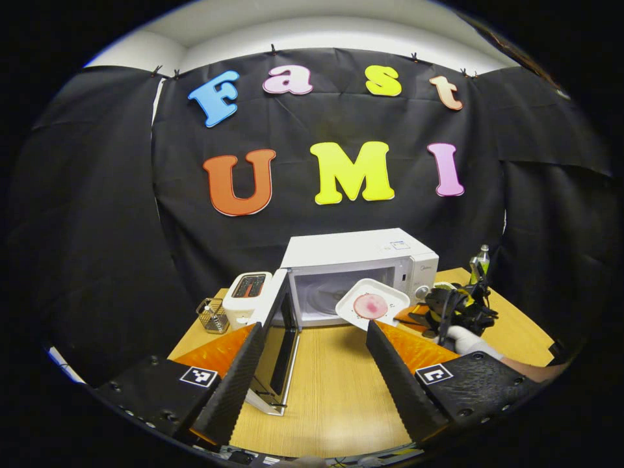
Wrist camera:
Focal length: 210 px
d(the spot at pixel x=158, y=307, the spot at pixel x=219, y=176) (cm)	70.1
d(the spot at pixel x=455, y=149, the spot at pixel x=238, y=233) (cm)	107.5
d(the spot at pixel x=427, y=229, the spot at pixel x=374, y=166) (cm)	39.9
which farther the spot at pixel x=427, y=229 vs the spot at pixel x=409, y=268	spot at pixel x=427, y=229
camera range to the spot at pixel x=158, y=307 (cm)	67.3
